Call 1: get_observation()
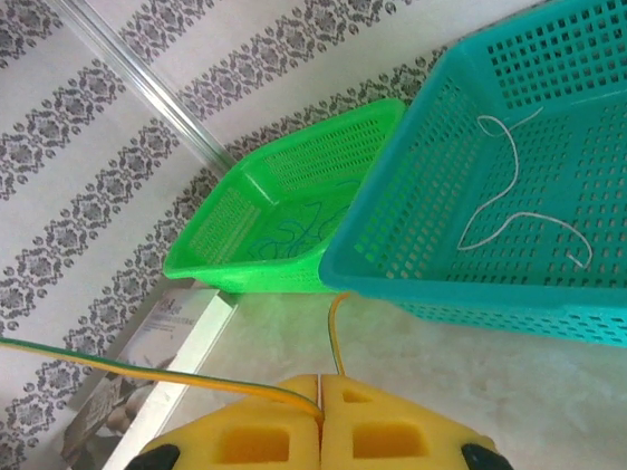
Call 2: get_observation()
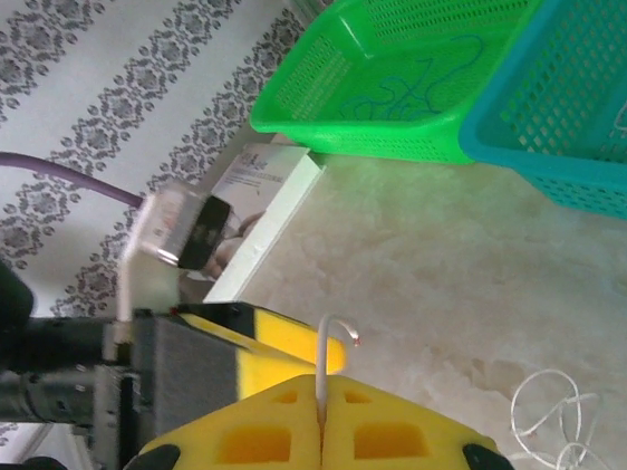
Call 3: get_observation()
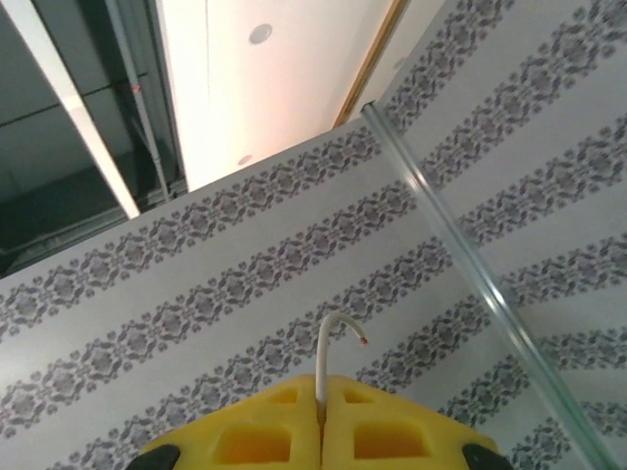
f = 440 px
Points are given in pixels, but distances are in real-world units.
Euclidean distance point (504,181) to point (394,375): 0.39 m
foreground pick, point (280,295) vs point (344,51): Point (280,295)
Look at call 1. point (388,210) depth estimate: 0.41 m
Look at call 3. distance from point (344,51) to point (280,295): 2.63 m
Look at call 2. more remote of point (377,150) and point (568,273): Point (377,150)
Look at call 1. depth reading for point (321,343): 0.47 m
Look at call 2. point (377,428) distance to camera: 0.07 m
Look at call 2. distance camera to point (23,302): 0.21 m
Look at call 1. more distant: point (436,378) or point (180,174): Point (180,174)
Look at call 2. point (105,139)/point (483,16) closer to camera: Point (483,16)
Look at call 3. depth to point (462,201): 0.83 m
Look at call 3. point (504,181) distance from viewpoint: 0.72 m
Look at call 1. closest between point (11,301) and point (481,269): Point (481,269)
